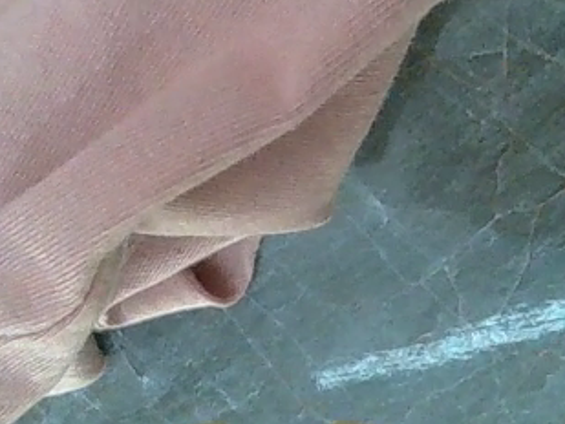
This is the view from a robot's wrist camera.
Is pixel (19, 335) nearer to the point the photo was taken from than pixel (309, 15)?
no

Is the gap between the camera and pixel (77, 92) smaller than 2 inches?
no

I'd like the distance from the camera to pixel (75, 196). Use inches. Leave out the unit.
3.8

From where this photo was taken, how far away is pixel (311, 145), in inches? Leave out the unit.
4.2

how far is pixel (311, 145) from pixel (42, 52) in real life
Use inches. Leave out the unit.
1.6

